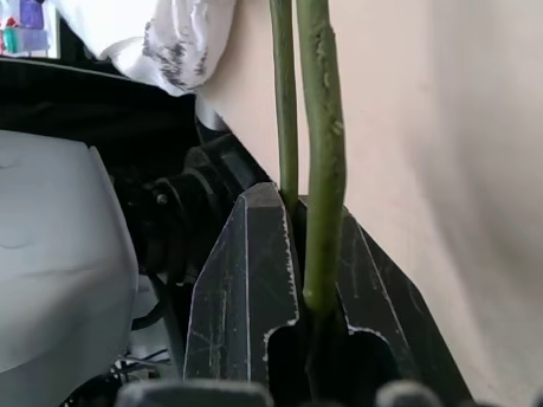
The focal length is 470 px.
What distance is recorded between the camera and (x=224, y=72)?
20.6 centimetres

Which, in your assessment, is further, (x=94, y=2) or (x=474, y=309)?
(x=94, y=2)

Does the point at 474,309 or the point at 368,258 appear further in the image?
the point at 474,309

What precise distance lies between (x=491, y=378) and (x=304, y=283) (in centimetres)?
7.2

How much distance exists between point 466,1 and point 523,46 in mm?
17

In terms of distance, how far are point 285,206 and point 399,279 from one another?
1.05 inches

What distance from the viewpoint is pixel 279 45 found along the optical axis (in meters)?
0.09

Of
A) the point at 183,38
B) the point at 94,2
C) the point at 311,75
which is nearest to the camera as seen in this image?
the point at 311,75

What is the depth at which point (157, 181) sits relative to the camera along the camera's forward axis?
35.5 cm

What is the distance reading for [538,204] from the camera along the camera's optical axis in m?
0.10

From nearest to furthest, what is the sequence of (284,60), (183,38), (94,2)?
(284,60) → (183,38) → (94,2)

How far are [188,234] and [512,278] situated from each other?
0.26m

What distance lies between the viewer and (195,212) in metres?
0.34

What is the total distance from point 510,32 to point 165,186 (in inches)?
11.15

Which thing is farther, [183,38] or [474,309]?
[183,38]

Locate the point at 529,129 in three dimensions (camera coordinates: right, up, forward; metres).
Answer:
(0.052, 0.015, 0.094)

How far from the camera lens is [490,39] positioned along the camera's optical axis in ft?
0.32

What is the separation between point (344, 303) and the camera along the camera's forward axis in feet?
0.21

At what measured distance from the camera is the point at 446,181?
11.4 cm

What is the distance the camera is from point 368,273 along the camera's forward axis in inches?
2.70

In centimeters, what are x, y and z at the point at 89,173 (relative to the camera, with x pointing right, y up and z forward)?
(-12.7, 2.1, 31.8)

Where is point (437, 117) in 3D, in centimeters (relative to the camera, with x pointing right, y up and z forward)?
(4.0, 2.1, 11.3)
